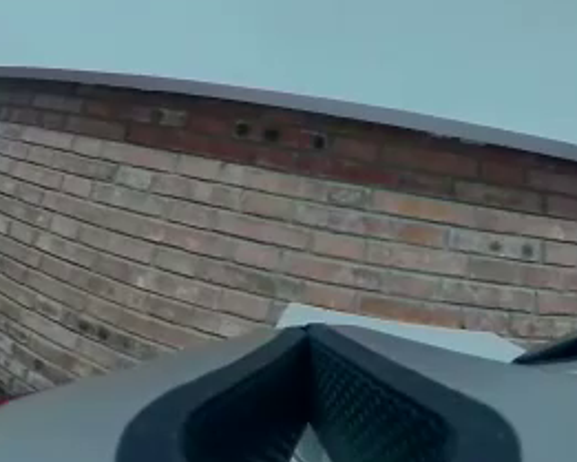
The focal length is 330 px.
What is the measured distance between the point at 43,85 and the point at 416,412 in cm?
127.0

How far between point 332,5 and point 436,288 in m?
0.683

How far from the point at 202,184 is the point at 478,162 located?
2.202 feet

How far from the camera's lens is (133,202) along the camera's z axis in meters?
0.816

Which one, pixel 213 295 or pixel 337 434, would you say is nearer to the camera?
pixel 337 434

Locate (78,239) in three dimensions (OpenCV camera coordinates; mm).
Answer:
(-566, 40, 831)

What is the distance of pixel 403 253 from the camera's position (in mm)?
733

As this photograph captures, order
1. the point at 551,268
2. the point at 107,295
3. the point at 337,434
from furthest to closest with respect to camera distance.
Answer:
the point at 107,295 > the point at 551,268 > the point at 337,434

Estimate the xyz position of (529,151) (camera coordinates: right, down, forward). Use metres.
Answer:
(0.599, -0.178, 0.702)

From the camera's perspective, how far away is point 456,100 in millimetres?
596

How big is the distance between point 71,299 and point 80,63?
2.051ft

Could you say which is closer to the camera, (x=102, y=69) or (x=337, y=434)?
(x=337, y=434)

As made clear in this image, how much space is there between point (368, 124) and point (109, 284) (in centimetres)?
76.2

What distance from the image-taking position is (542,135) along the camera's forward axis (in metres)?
0.574

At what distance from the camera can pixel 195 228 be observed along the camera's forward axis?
791mm

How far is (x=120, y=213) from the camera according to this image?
0.819 meters

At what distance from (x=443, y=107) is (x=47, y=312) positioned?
3.685ft

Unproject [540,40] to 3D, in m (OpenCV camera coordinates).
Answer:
(0.590, -0.418, 0.577)

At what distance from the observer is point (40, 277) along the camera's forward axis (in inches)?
33.18

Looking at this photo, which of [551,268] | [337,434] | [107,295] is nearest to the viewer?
[337,434]

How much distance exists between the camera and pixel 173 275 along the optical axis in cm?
79.2

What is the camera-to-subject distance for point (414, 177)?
2.416ft

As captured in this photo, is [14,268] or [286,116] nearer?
[286,116]
